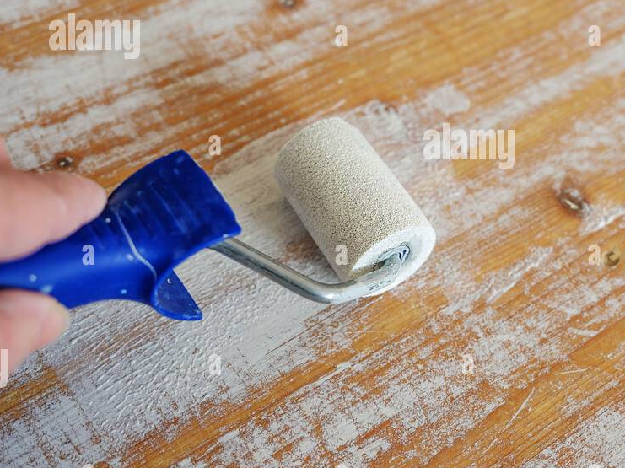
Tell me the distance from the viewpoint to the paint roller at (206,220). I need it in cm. Somewhere near 37.2 centimeters.
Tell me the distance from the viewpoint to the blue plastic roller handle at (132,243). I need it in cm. Somewhere near 36.6 centimeters.
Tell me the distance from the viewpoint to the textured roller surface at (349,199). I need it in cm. Somewhere near 41.2 centimeters.
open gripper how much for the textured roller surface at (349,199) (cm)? It measures about 3.5 centimeters.
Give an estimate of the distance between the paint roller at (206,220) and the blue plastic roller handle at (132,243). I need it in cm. Looks like 2.3 centimeters.
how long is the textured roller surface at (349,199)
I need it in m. Somewhere around 0.062 meters.
